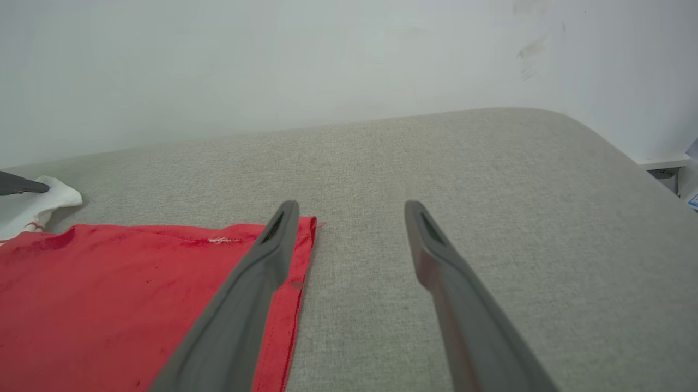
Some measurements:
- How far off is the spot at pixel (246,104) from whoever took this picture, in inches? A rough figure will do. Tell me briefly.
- The spot at pixel (246,104) appears at a camera distance of 20 in.
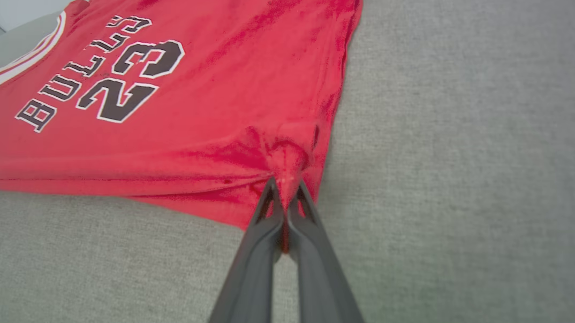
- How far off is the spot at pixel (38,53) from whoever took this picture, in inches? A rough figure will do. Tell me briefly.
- The spot at pixel (38,53) appears at a camera distance of 12 in.
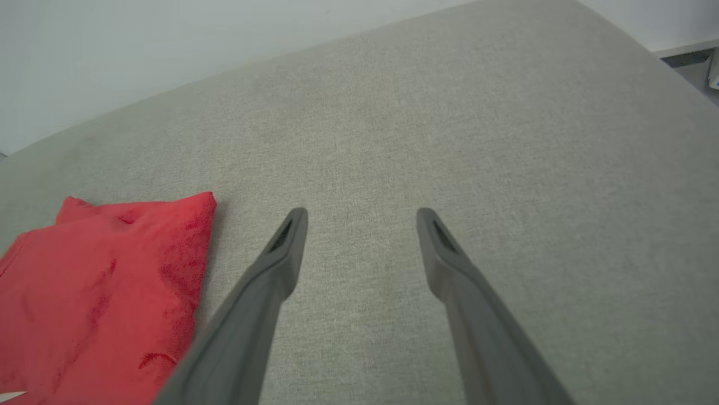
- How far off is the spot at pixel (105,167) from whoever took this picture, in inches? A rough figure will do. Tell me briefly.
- The spot at pixel (105,167) appears at a camera distance of 13 in.
